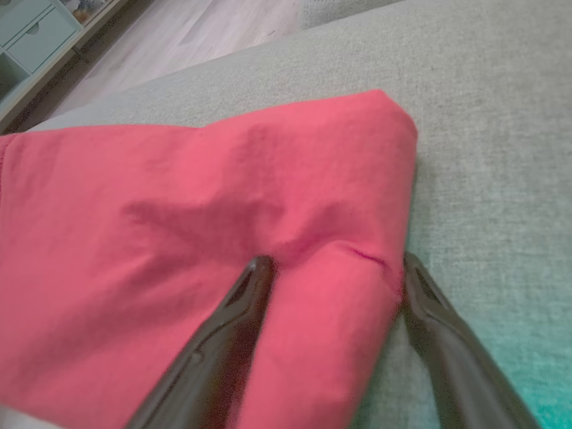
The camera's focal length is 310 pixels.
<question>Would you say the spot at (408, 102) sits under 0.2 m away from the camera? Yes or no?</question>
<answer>Yes</answer>
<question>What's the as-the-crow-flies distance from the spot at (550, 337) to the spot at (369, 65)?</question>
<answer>0.147 m</answer>
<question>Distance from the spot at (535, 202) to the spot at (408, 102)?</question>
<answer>0.068 m</answer>
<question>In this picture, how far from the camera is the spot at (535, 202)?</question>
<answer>0.083 m</answer>
